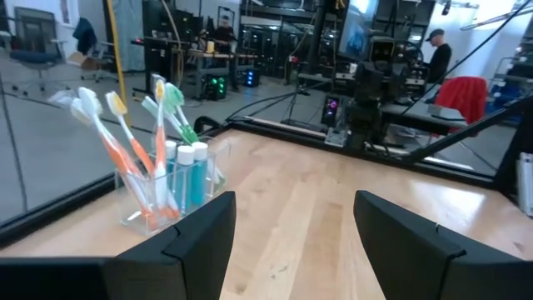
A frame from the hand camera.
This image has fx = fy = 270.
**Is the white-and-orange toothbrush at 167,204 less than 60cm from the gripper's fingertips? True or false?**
true

